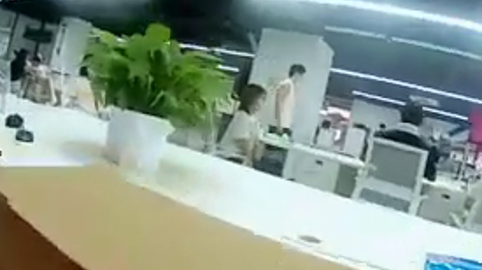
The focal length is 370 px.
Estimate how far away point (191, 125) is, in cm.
85.4
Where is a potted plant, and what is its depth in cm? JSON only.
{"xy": [158, 86], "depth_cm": 79.5}
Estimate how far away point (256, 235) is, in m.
0.273
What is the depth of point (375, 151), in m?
2.628
